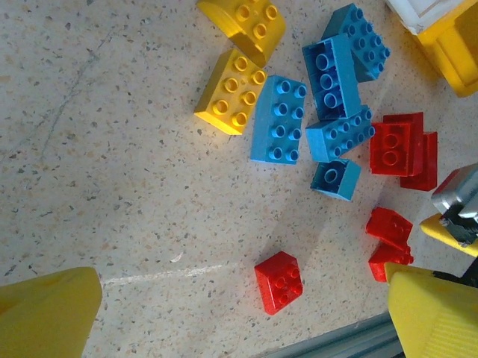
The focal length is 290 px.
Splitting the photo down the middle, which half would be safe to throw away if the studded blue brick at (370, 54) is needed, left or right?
left

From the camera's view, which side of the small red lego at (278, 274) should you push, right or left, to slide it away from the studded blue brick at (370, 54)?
right

